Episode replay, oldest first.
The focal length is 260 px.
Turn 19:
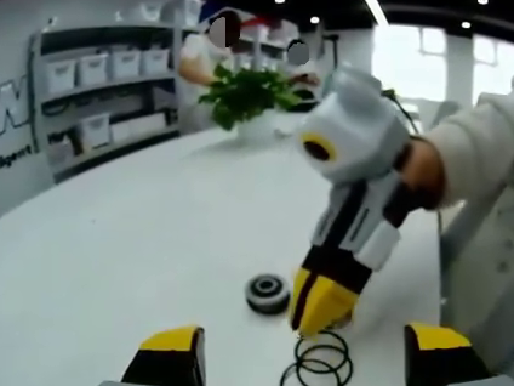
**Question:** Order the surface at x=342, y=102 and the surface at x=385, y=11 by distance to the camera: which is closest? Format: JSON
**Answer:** {"estimate": "surface at x=342, y=102"}

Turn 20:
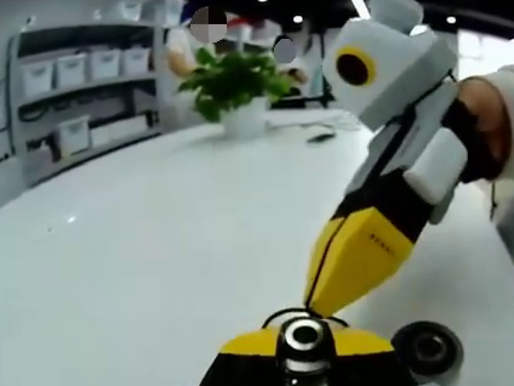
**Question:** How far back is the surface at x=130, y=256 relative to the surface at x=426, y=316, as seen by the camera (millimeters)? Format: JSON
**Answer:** {"estimate_mm": 111}

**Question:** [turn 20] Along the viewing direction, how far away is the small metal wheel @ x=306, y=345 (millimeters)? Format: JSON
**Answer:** {"estimate_mm": 109}

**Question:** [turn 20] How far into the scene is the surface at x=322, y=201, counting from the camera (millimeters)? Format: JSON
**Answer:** {"estimate_mm": 306}

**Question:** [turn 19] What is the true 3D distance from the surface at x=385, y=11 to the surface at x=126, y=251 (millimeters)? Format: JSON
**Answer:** {"estimate_mm": 5446}

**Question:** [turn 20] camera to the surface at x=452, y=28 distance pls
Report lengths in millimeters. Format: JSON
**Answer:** {"estimate_mm": 3209}

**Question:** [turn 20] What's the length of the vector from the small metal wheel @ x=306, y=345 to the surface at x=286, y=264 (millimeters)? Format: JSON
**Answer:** {"estimate_mm": 95}

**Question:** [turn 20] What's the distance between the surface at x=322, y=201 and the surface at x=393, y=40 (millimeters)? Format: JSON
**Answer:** {"estimate_mm": 219}

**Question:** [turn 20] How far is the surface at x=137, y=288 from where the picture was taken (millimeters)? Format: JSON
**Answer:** {"estimate_mm": 191}

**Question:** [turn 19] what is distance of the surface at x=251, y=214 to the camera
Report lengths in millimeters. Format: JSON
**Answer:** {"estimate_mm": 422}

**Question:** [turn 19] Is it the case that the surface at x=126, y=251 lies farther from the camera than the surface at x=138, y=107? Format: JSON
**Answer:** {"estimate": false}

